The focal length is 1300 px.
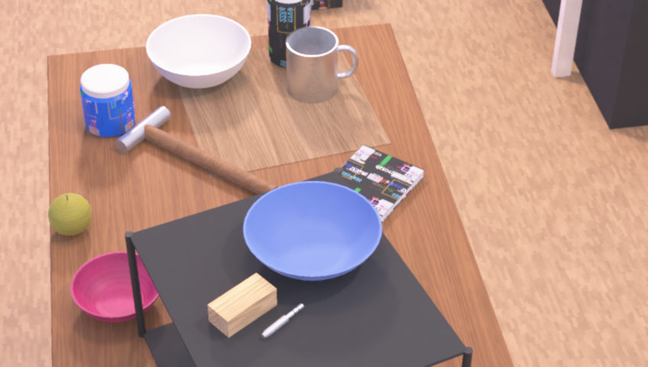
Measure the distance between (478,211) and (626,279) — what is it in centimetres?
40.6

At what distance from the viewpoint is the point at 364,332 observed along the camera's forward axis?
158.9cm

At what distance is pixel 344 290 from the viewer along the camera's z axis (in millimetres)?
1641

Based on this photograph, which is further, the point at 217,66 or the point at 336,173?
the point at 217,66

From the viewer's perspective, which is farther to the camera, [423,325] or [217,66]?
[217,66]

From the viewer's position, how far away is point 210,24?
234.0 centimetres

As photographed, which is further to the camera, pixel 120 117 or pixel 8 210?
pixel 8 210

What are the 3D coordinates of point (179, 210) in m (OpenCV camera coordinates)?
(-0.226, 0.043, 2.043)

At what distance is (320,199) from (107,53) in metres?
0.781

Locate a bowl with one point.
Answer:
(312,229)

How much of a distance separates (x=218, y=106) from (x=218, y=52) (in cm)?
14.4

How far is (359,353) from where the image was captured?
1563 millimetres

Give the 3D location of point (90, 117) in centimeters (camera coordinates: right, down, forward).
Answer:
(-38.7, -10.9, 215.3)

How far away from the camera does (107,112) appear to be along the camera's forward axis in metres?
2.136

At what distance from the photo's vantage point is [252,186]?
2059 millimetres

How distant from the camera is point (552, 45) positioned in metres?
3.793

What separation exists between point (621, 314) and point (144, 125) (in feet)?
4.432

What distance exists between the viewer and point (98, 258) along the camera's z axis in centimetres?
190.8
